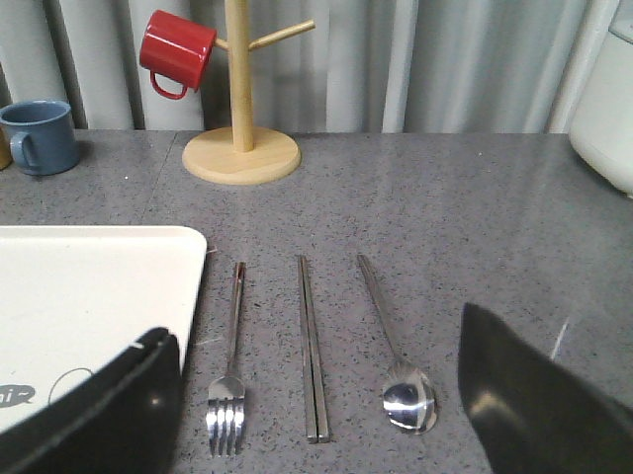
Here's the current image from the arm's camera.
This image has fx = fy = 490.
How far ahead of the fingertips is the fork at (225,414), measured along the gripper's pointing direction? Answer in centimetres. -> approximately 15.4 centimetres
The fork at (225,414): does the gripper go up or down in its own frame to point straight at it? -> down
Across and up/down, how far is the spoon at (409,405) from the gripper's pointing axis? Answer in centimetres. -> right by 6.0 centimetres; down by 15.7 centimetres
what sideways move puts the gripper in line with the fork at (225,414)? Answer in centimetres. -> left by 6.1 centimetres
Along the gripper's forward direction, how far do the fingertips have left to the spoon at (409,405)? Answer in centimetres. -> approximately 16.8 centimetres
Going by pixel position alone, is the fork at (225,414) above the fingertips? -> no
